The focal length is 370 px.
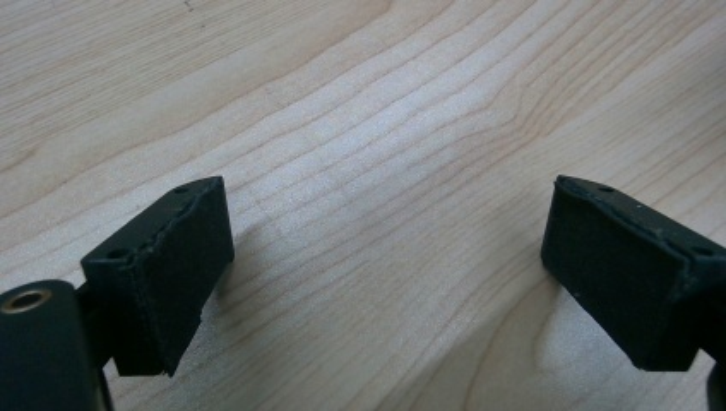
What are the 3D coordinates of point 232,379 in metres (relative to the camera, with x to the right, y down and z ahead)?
(-0.032, 0.042, 0.090)

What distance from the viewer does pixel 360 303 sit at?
98 mm

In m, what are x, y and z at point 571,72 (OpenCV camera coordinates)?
(0.074, -0.047, 0.131)

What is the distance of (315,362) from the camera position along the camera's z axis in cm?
9.2

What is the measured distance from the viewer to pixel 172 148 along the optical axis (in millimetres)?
116

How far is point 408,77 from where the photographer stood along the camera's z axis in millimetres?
129

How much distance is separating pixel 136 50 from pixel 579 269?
154 mm

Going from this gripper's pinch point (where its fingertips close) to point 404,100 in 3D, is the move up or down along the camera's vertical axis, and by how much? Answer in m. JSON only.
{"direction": "up", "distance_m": 0.037}

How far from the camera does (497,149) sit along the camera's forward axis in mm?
118

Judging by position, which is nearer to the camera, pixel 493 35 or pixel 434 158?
pixel 434 158

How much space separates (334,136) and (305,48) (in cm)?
3.9

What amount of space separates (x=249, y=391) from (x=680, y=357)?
0.289 feet

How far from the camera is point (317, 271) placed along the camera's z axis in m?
0.10

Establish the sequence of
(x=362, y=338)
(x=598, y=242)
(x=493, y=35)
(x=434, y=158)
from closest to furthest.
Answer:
(x=598, y=242)
(x=362, y=338)
(x=434, y=158)
(x=493, y=35)

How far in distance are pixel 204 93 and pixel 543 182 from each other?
113 millimetres

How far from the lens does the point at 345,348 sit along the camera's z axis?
94mm

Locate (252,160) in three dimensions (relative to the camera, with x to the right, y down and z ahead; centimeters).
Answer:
(-3.4, -1.4, 11.5)

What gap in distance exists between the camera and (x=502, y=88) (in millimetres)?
128

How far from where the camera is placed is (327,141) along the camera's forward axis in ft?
0.39

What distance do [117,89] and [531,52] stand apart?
0.15 metres

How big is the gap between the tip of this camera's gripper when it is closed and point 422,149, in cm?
2.2

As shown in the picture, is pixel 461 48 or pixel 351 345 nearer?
pixel 351 345

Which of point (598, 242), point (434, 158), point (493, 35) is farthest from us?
point (493, 35)

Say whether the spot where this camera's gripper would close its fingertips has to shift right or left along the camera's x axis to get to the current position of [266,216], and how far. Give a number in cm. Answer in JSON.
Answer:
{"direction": "left", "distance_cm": 3.8}

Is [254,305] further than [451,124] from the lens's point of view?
No

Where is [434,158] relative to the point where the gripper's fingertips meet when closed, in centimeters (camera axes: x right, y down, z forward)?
(1.2, -1.7, 0.5)

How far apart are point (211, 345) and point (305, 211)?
0.04 meters
